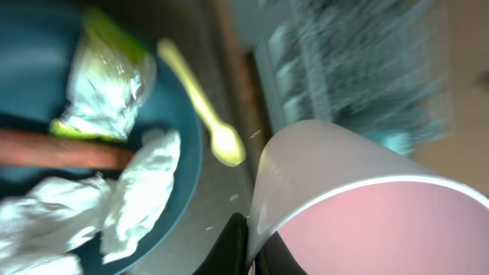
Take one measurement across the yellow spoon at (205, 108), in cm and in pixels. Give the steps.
Real span ≈ 16.3 cm
Opposite edges: (167, 39), (236, 164)
Apparent span = √((236 - 167)² + (164 - 39)²) = 143 px
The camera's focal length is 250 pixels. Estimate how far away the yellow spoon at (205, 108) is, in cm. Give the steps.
Distance from the camera = focal length · real span / apparent span = 250 · 16.3 / 143 = 28.5 cm
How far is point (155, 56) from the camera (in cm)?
21.1
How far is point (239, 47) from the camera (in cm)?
32.4
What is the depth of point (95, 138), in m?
0.207
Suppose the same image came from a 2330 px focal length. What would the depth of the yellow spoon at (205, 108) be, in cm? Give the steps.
Distance from the camera = focal length · real span / apparent span = 2330 · 16.3 / 143 = 265.6 cm
